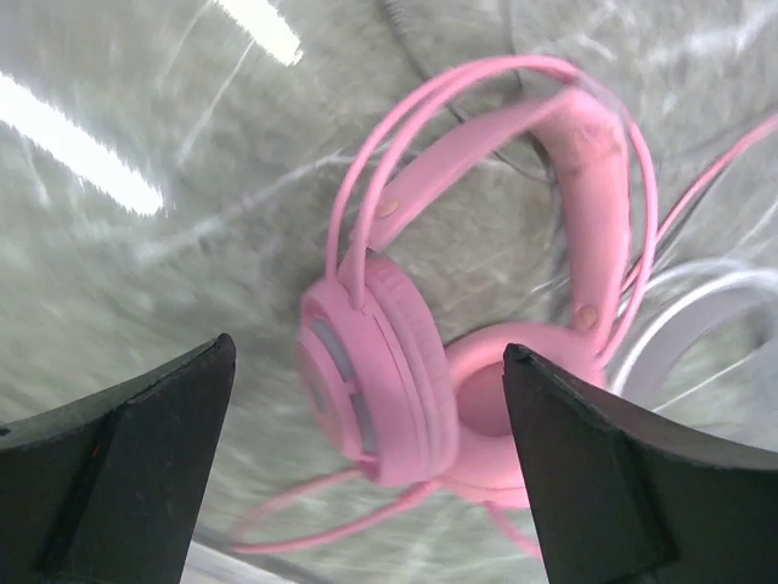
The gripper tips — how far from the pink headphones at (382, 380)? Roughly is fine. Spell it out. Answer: four centimetres
